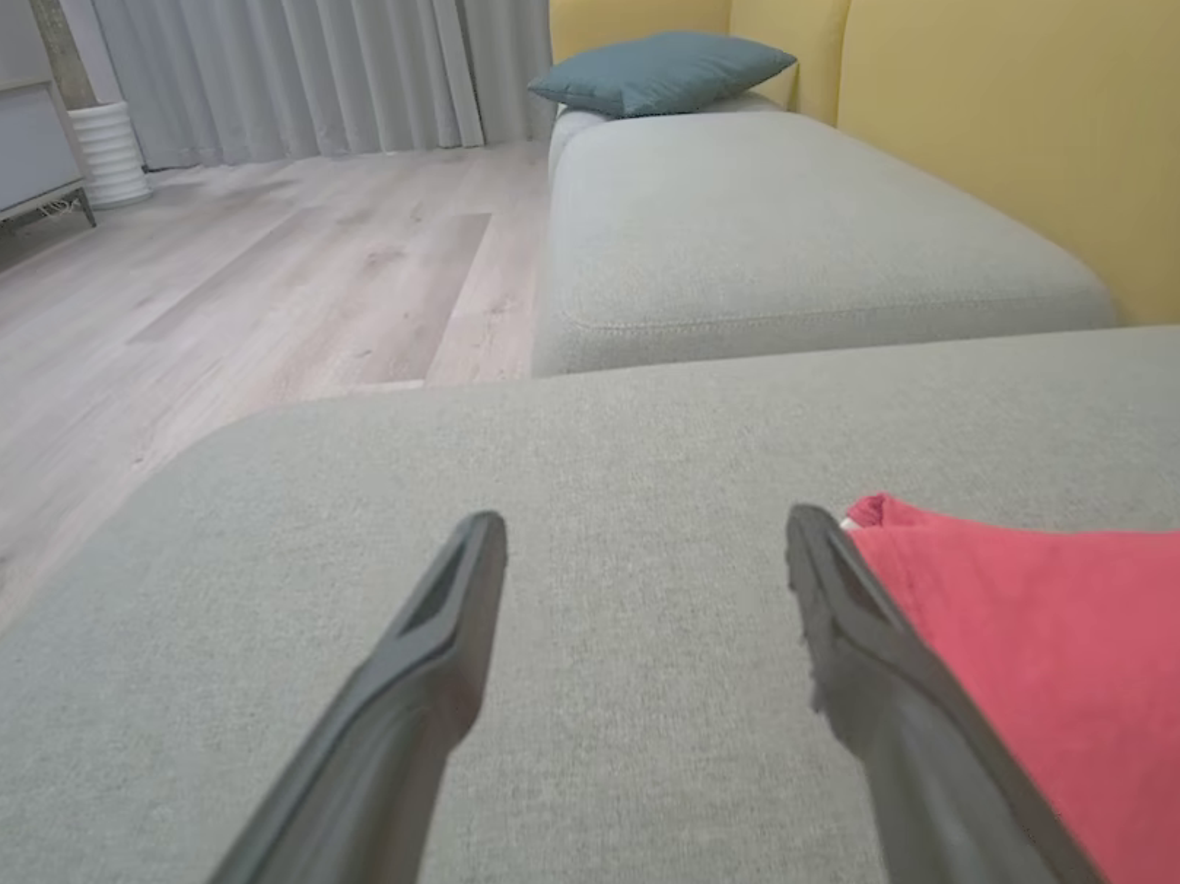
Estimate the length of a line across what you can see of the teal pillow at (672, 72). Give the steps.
Actual span ≈ 64.4 cm
Endpoints: (529, 84), (793, 63)
Span in the image = √((793 − 529)² + (84 − 63)²) = 265 px
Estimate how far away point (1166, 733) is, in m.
0.183
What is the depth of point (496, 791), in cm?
22.3
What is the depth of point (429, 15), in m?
3.182
